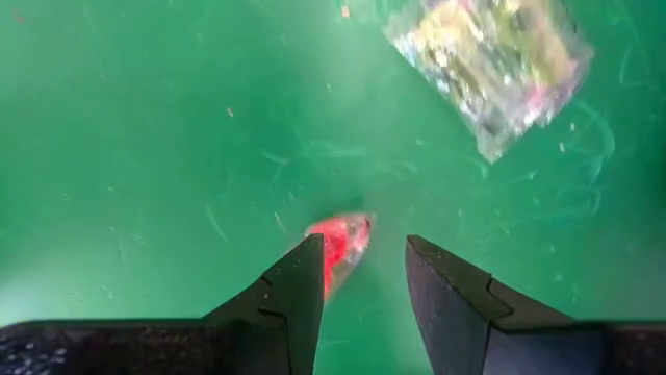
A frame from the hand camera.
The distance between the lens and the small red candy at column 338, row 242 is 150 mm.
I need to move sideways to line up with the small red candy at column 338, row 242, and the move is 9 mm to the left.
